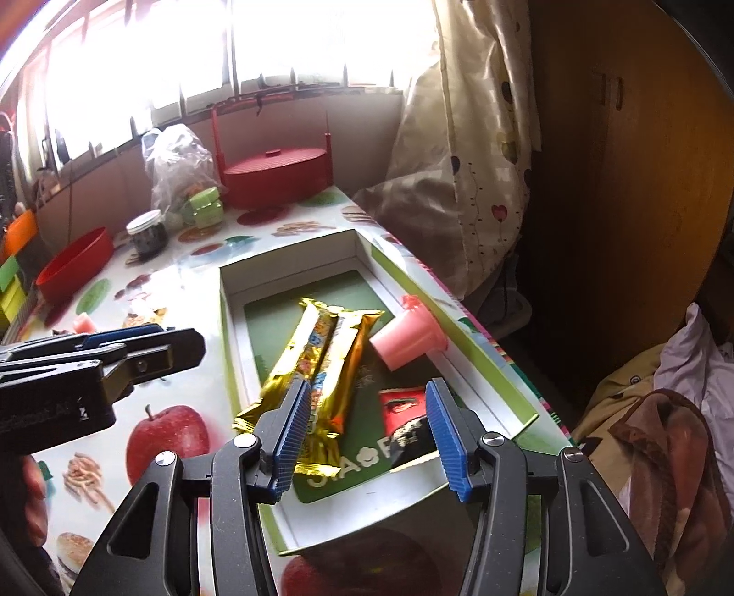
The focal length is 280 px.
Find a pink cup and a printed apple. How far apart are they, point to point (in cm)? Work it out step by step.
Pink cup: pixel (414, 332), depth ≈ 18.1 cm
Printed apple: pixel (177, 429), depth ≈ 16.0 cm
Offset in the image plane ≈ 18.4 cm
Depth offset = 18.1 - 16.0 = 2.1 cm
Straight-line distance = √(offset in the image plane² + depth offset²) = √(18.4² + 2.1²) = 18.5 cm
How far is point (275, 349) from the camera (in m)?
0.214
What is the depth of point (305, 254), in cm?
27.9
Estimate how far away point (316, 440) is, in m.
0.146
